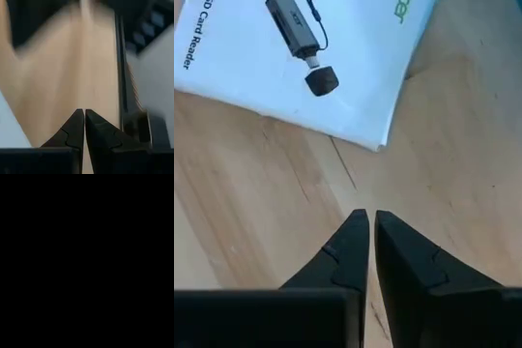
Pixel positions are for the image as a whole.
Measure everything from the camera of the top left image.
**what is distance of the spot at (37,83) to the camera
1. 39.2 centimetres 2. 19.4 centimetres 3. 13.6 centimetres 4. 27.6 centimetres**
2. 19.4 centimetres

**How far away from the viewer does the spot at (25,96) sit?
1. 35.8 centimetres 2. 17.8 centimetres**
2. 17.8 centimetres

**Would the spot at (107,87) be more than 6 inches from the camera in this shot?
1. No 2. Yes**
2. Yes

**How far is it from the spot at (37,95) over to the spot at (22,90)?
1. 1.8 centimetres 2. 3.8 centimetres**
1. 1.8 centimetres

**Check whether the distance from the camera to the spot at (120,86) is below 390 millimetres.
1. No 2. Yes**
2. Yes

